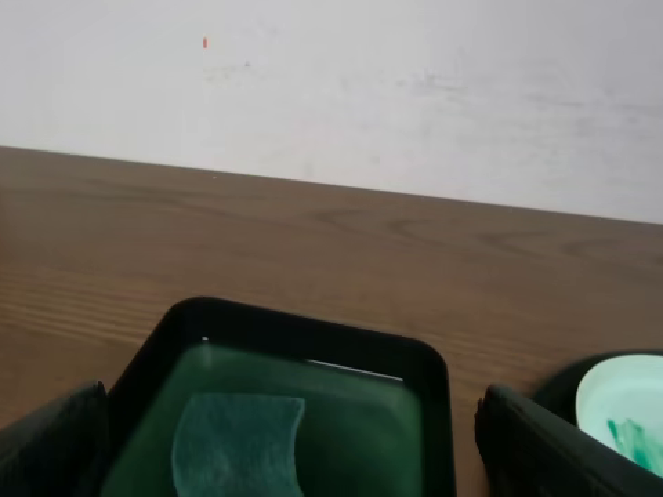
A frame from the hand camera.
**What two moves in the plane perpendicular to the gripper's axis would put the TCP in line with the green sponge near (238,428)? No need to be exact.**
The gripper should go 3 cm left and 12 cm down.

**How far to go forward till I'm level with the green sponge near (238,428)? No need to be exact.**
The green sponge near (238,428): 11 cm.

